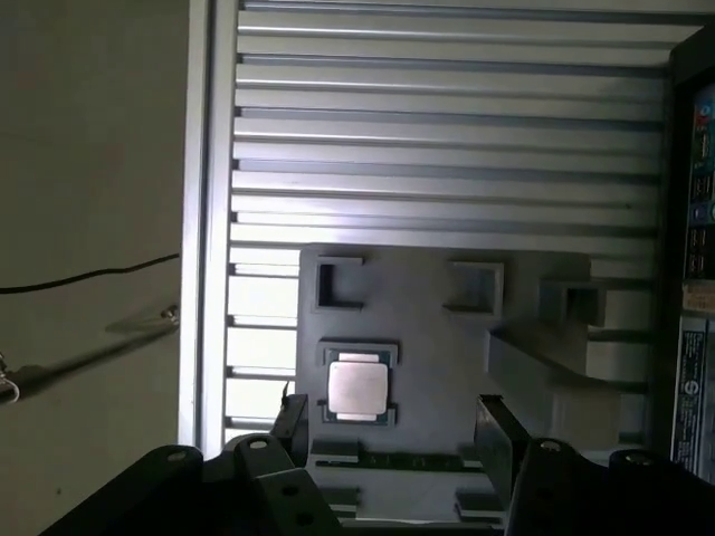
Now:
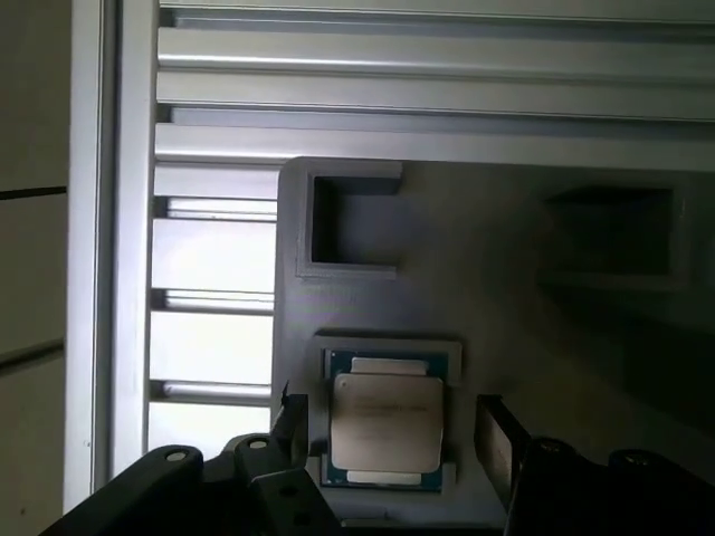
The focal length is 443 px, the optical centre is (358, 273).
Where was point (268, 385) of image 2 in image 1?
[294, 369]
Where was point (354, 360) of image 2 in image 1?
[340, 354]
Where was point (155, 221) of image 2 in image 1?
[230, 278]
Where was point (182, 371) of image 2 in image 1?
[244, 360]
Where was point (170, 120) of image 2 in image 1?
[238, 220]
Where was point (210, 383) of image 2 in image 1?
[260, 367]
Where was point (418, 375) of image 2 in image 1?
[374, 362]
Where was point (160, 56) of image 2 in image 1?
[233, 186]
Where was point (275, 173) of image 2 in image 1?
[297, 251]
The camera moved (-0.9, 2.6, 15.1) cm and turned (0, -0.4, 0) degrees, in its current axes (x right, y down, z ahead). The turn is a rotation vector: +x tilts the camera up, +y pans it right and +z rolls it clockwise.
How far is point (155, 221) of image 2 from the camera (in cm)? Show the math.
Match in image 1: (230, 278)
Lens distortion: small
Corrected for the turn = (230, 278) rotated by (0, 0.4, 0) degrees = (233, 278)
Disparity in x = 233 - 155 = 78 px
Pixels from centre = 233 - 358 = -125 px
Depth = (focal length * move right - pixels from centre * move ahead) / disparity = (443 * (-0.9) - (-125) * 15.1) / 78 = (-398.7 - (-1887.5)) / 78 = 1488.8 / 78 = 19.1 cm
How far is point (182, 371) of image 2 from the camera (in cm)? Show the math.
Match in image 1: (244, 360)
Lens distortion: small
Corrected for the turn = (244, 360) rotated by (0, 0.4, 0) degrees = (247, 360)
Disparity in x = 247 - 182 = 65 px
Pixels from centre = 247 - 358 = -111 px
Depth = (focal length * move right - pixels from centre * move ahead) / disparity = (443 * (-0.9) - (-111) * 15.1) / 65 = (-398.7 - (-1676.1)) / 65 = 1277.4 / 65 = 19.7 cm
